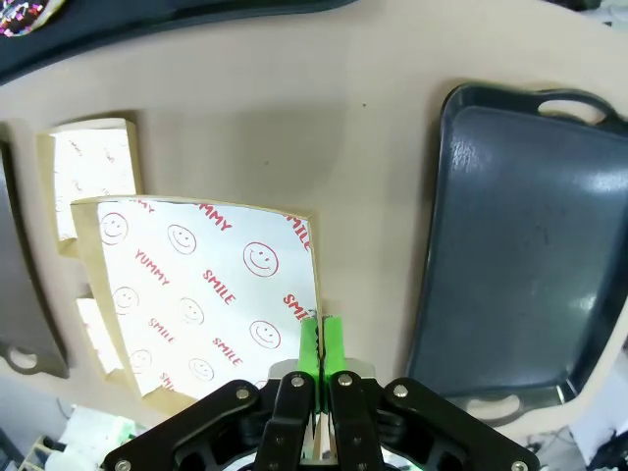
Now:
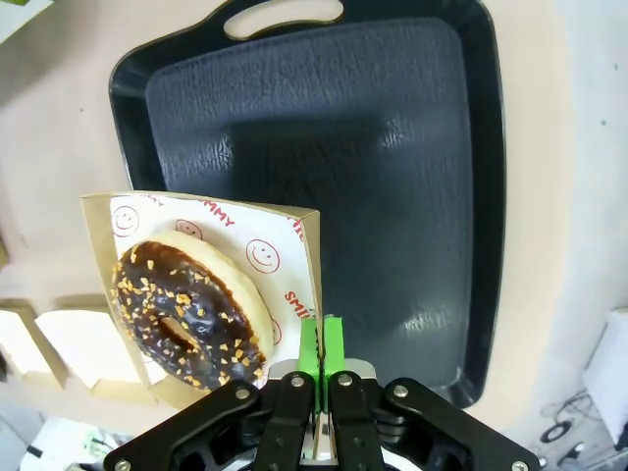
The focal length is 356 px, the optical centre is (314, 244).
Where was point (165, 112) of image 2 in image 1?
[466, 146]
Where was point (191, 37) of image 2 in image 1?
[519, 99]
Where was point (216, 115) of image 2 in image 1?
[506, 164]
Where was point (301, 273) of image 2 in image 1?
moved
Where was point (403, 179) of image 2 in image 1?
[592, 239]
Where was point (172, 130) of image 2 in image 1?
[467, 164]
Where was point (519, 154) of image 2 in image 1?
out of view
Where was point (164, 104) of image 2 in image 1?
[467, 139]
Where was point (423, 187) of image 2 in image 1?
[598, 246]
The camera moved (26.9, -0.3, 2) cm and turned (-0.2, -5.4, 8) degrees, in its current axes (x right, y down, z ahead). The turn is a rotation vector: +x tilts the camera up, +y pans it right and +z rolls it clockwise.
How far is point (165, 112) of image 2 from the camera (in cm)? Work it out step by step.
Match in image 1: (466, 146)
Lens distortion: too large to triangulate
Depth by eye ~ 25.7 cm
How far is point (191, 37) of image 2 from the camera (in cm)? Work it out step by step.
Match in image 1: (519, 99)
Lens distortion: too large to triangulate
Depth by eye ~ 21.6 cm
